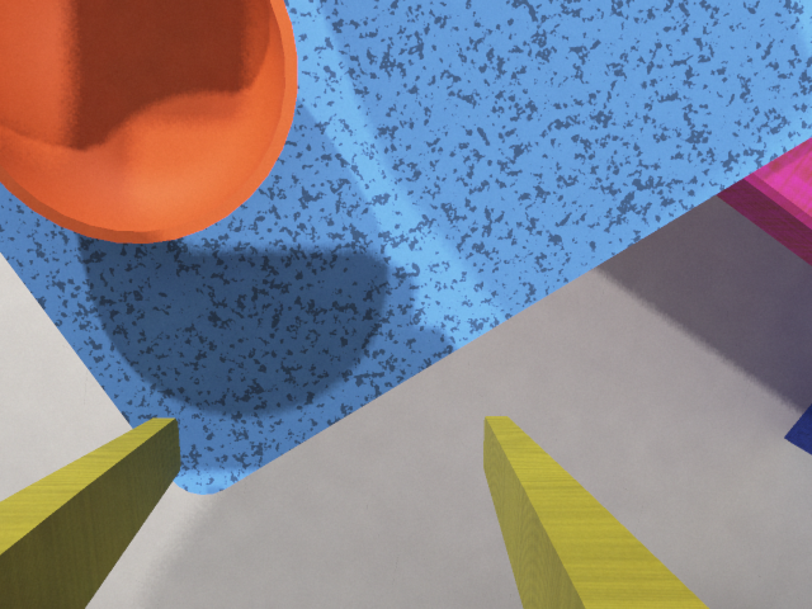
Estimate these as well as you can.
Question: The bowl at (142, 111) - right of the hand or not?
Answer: No.

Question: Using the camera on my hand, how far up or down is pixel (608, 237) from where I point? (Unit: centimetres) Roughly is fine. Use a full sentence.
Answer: On the wrist cam picture, pixel (608, 237) is away from where the fingers aim, vertically, by 6 cm up.

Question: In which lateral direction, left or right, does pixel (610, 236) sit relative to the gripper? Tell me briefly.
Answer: Pixel (610, 236) is positioned to the gripper's right.

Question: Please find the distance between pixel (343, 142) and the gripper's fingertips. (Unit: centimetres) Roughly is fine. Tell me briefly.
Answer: Pixel (343, 142) sits 9 cm from the gripper's fingertips.

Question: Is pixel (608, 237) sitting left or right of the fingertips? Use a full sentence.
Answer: To line up with pixel (608, 237), the gripper must shift right.

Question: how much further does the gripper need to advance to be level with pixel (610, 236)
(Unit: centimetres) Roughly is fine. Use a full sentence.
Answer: Along the tool axis, pixel (610, 236) sits beyond the tool tip by 1 cm.

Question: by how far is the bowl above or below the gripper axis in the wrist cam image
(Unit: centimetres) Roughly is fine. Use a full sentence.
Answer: Seen from the wrist camera, the bowl sits off the gripper axis vertically, at 9 cm up.

